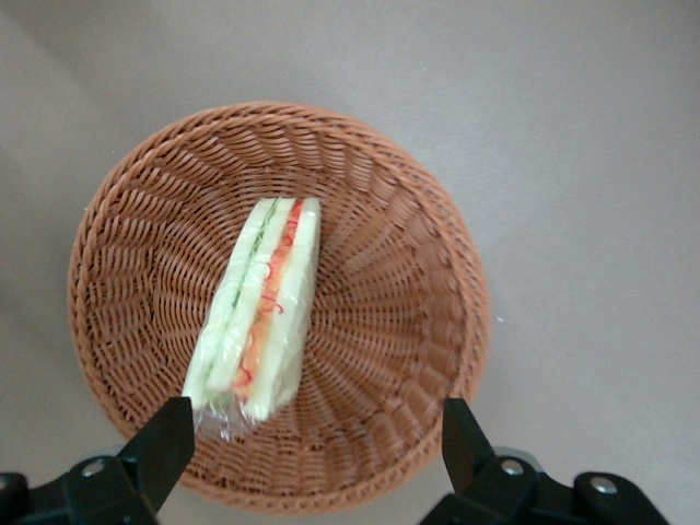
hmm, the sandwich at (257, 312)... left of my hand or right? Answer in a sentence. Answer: For alignment with the sandwich at (257, 312), the direction of travel is left.
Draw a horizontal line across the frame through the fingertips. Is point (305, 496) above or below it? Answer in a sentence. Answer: In the frame, point (305, 496) is below the fingertips.
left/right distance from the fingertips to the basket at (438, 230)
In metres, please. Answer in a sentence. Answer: The lateral shift required before the jaws line up with the basket at (438, 230) is 0.066 m right.
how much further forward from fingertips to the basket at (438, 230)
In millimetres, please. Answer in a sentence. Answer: The fingertips would draw level with the basket at (438, 230) after a forward move of 113 mm.
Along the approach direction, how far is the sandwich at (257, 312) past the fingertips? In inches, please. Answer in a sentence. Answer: Looking down the gripper's axis, the fingertips are behind the sandwich at (257, 312) by 3.4 in.
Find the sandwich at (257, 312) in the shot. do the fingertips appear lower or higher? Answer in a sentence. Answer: In the shot, the fingertips appear lower than the sandwich at (257, 312).
